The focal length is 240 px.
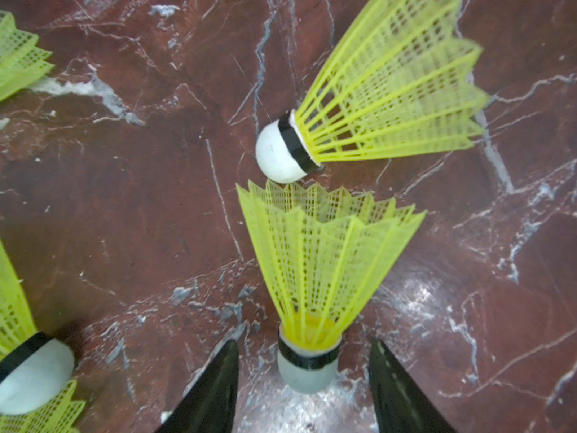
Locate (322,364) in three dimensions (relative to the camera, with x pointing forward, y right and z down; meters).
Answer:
(0.092, 0.013, 0.052)

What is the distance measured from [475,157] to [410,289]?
0.069 meters

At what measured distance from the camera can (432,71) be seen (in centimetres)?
6.5

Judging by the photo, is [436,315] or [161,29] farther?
[161,29]

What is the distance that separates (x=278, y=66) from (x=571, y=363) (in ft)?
0.636

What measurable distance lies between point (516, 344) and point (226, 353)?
0.131 meters

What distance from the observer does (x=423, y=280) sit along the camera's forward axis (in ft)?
0.373

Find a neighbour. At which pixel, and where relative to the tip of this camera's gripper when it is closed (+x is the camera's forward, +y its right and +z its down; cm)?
[284, 149], offset (0.2, -0.8, -7.5)

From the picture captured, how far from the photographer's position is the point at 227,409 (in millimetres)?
85

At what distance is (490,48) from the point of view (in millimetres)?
117

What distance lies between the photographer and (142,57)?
134 millimetres

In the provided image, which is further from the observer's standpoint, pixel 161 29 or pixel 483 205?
pixel 161 29

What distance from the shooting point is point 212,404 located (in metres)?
0.070

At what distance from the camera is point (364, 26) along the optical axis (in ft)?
0.259

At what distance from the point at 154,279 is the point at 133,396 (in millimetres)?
53

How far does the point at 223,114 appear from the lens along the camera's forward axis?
128 mm

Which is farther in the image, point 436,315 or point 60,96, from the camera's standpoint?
point 60,96

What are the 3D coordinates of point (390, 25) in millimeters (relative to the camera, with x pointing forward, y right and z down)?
(71, 31, -54)
